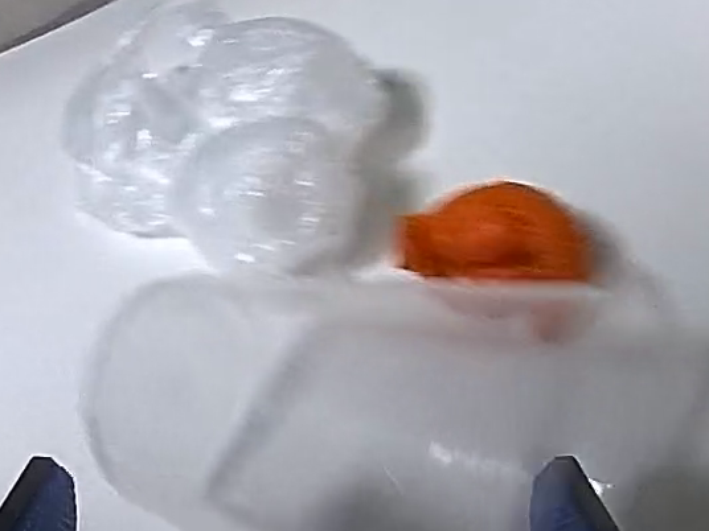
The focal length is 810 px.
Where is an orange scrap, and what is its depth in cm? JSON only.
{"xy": [492, 227], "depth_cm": 16.5}
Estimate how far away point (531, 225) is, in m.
0.161
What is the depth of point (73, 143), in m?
0.252
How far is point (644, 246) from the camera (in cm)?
17.8
